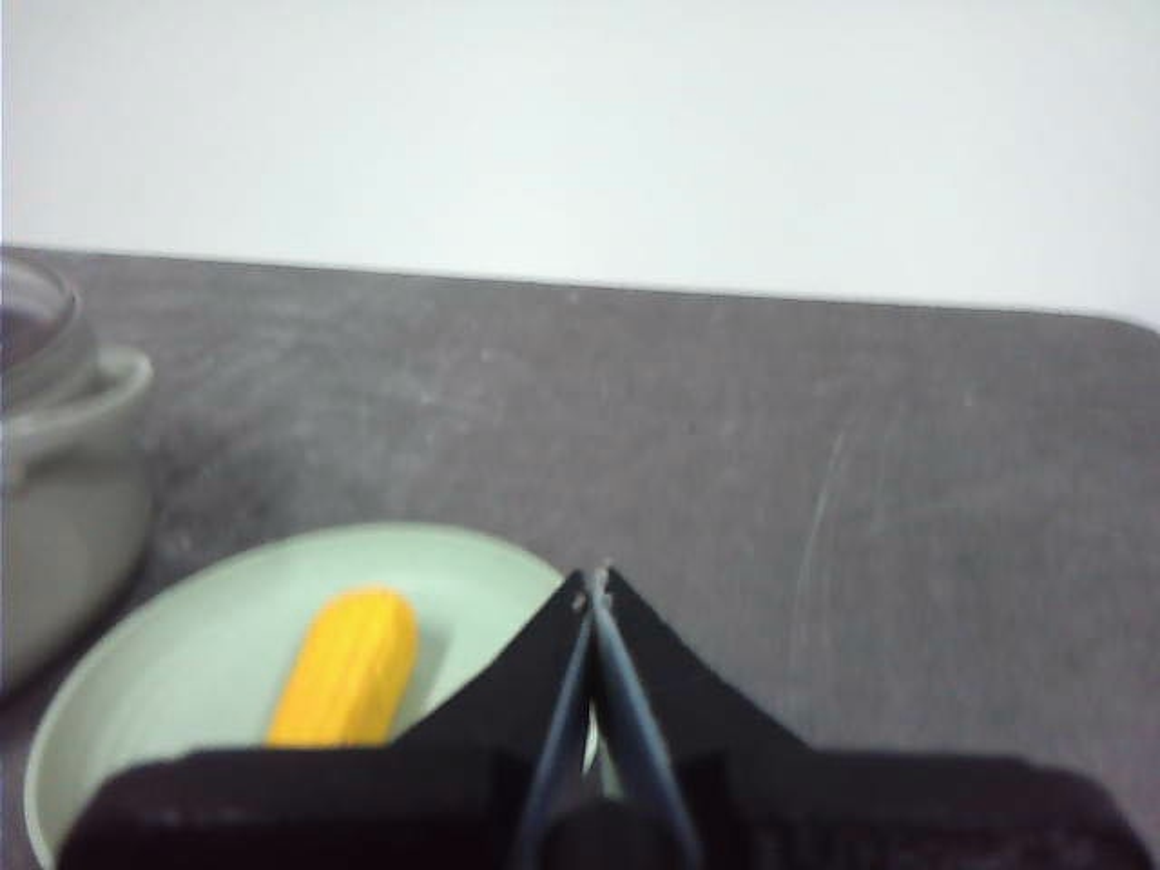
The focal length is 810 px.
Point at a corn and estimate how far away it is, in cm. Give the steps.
Location: (348, 666)
Endpoints: (299, 654), (404, 696)
Span in the image = √((404 - 299)² + (696 - 654)²) = 113 px
Actual span ≈ 4.2 cm
Distance from the camera = focal length × actual span / span in the image = 810 × 4.2 / 113 = 30.1 cm
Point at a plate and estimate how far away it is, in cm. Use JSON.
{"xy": [183, 655], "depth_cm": 34.0}
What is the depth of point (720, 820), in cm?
5.9
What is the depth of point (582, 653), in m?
0.108
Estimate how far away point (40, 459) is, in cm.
29.3
